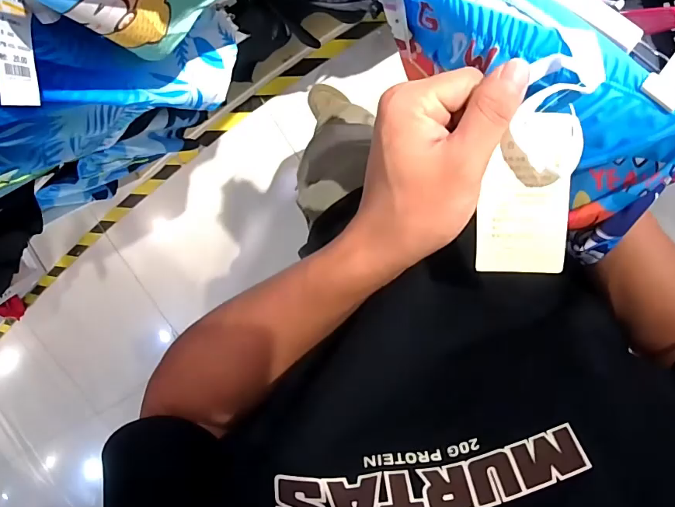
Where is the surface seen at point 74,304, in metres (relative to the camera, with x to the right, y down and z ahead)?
(-1.353, 0.270, 2.157)

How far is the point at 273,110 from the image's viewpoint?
58.69 inches

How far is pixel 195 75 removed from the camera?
50.9 cm

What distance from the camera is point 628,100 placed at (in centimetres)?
23.0

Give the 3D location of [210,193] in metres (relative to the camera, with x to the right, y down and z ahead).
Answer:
(-0.462, -0.209, 1.662)

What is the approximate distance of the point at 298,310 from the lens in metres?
0.278

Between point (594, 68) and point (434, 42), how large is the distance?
0.124 m

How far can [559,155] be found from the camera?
0.717 ft

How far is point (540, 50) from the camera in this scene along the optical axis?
0.241 meters

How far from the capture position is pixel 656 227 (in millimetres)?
310

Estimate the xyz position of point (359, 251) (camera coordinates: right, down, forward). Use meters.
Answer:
(0.011, -0.001, 0.249)

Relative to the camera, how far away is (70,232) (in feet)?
6.320

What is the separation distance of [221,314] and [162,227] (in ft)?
5.227

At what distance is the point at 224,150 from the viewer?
1.587 metres

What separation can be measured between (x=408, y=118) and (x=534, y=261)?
0.343ft

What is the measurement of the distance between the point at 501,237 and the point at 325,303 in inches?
4.13

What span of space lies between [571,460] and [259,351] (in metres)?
0.195

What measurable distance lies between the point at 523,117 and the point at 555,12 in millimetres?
85
